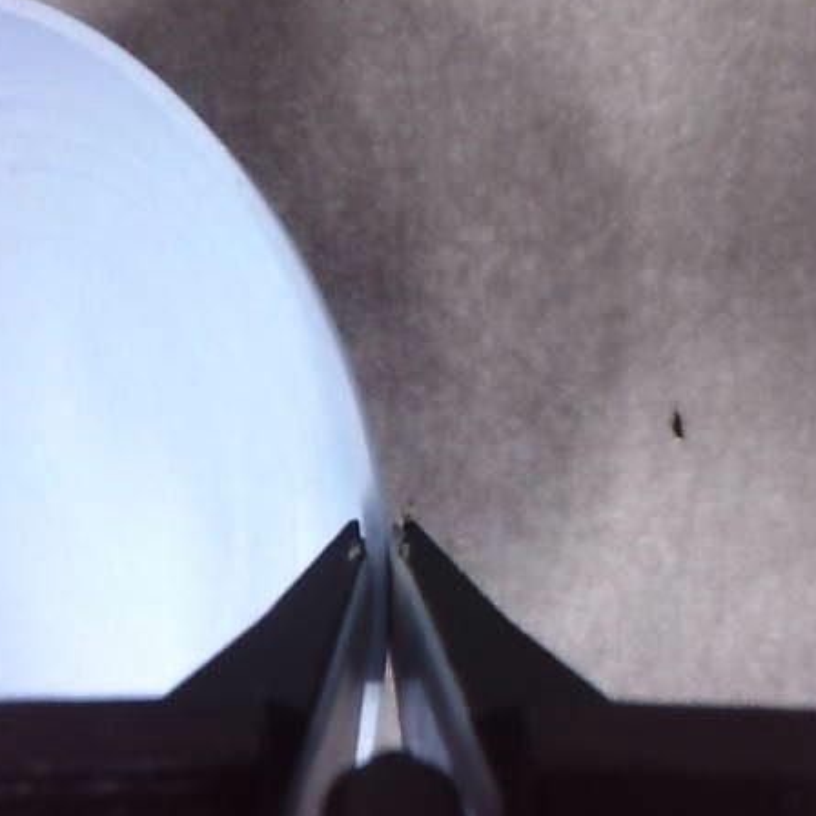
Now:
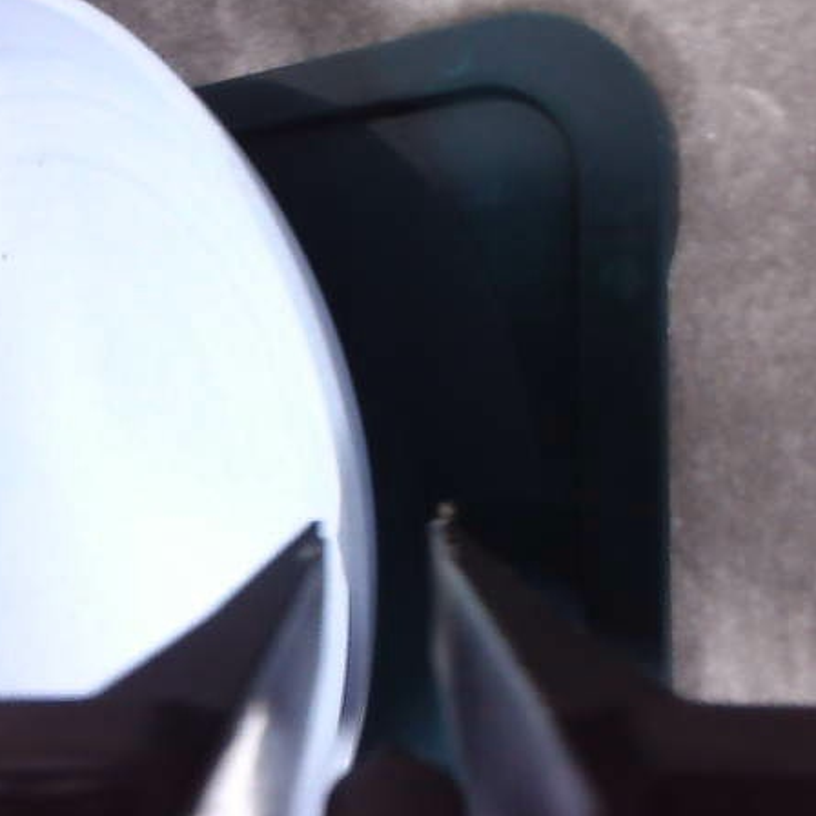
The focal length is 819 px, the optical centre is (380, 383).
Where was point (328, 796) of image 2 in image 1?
moved
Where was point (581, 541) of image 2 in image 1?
out of view
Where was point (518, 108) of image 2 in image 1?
out of view
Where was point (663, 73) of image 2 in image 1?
out of view
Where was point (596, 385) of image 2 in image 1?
out of view
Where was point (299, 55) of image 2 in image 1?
out of view
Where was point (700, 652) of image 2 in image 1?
out of view
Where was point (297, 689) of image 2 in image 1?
on the gripper
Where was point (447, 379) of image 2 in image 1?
out of view
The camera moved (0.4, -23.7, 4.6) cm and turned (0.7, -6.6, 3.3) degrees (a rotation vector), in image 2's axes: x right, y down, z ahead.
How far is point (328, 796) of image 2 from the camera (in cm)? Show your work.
Match in image 1: it moved, so can't triangulate
Estimated depth ~ 8.4 cm
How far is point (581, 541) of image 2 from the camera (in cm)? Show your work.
Match in image 1: out of view, so can't triangulate
Estimated depth ~ 12.8 cm
